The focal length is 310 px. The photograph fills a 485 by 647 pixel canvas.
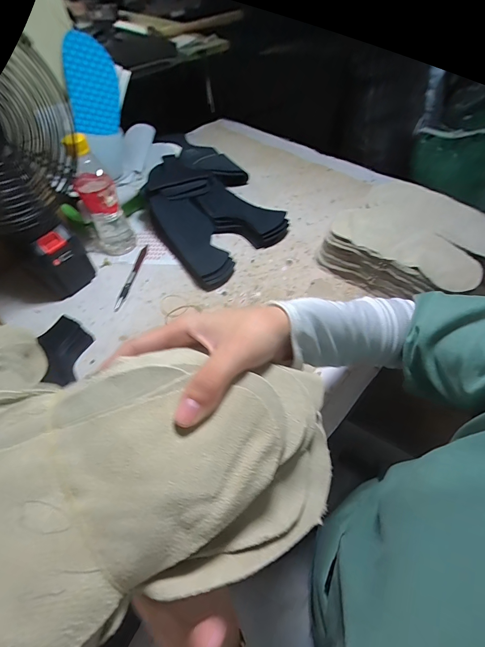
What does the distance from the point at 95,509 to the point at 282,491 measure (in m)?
0.10

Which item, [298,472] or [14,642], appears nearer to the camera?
[14,642]

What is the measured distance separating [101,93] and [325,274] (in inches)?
21.43

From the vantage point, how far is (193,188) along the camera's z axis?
55.5 centimetres

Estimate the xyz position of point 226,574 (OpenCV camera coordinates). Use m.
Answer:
(-0.008, 0.133, 0.165)

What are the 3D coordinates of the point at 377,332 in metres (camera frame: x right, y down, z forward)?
(0.129, 0.009, 0.298)

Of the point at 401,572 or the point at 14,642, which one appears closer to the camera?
the point at 14,642

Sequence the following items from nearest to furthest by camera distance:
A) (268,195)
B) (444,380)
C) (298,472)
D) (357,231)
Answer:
(298,472) → (444,380) → (357,231) → (268,195)

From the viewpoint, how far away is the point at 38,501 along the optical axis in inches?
5.74

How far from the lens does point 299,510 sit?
190mm

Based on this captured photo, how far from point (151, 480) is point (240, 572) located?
71mm

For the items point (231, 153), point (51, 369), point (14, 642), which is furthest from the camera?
point (231, 153)

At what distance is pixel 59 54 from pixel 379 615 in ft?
2.79

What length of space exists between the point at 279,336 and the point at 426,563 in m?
0.17

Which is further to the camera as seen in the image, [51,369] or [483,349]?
[51,369]

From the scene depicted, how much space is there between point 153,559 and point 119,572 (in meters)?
0.01

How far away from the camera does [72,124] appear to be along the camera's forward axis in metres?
0.59

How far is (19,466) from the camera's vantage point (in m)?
0.15

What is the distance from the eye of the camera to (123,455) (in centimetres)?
15.7

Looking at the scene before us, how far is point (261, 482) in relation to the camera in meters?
0.17

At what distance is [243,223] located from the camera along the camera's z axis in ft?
1.84

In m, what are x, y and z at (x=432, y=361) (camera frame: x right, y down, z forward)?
(0.185, 0.037, 0.304)

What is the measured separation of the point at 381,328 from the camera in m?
0.30
